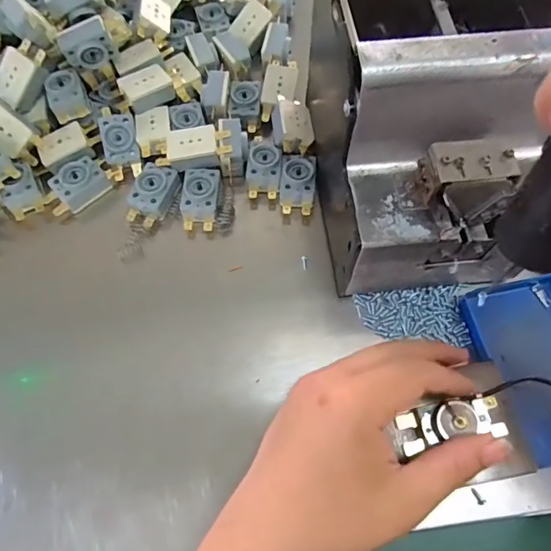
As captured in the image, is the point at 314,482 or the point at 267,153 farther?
the point at 267,153

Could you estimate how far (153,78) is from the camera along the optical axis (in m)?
0.367

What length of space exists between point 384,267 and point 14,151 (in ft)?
0.939

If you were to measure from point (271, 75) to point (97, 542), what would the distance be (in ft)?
1.172

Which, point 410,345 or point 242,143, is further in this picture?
point 242,143

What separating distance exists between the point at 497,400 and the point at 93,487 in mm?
244

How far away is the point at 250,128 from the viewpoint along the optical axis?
37.7 centimetres

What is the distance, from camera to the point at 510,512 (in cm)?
26.6

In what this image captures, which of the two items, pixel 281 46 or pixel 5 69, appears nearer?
pixel 5 69

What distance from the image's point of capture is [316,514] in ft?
0.688

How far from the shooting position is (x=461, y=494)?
0.893 feet

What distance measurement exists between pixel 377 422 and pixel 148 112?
291mm

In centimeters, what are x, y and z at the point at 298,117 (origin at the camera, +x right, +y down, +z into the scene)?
(1.8, -12.4, 35.9)

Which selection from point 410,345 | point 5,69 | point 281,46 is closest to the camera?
point 410,345

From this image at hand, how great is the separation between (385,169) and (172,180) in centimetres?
16.3

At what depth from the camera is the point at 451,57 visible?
22.0cm

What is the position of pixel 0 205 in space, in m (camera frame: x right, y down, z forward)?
(-0.207, -0.052, 0.344)

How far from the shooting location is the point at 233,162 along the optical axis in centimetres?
34.6

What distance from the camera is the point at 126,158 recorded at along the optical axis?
35.9cm

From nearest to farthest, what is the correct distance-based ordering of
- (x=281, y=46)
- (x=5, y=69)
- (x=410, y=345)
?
1. (x=410, y=345)
2. (x=5, y=69)
3. (x=281, y=46)

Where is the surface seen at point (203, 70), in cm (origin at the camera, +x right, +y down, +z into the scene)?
(-6.0, -17.2, 38.3)

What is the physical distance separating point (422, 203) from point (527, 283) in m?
0.122

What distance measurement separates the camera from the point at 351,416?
217 millimetres
